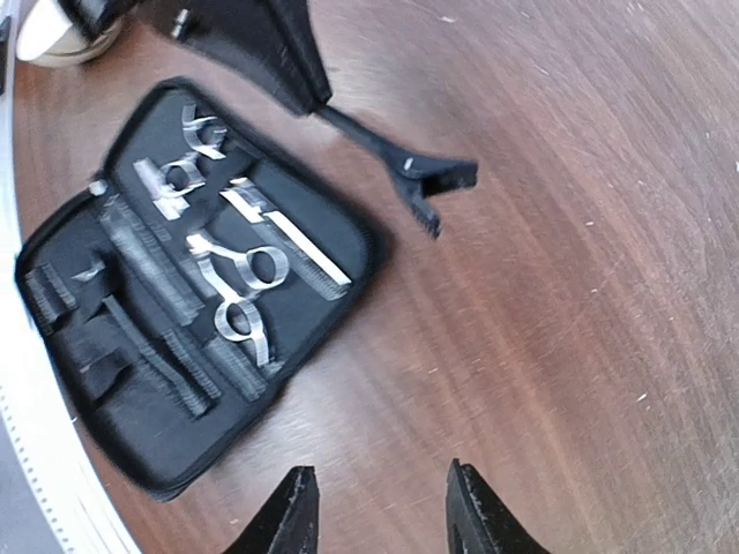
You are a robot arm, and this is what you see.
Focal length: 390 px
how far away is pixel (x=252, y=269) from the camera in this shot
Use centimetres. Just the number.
21.5
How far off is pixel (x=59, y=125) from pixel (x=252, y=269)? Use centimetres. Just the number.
28.0
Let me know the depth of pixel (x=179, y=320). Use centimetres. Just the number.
22.1
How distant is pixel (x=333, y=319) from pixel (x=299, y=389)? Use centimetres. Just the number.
4.9
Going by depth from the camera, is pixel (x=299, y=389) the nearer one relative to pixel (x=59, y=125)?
yes
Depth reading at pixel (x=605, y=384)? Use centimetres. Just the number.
19.0
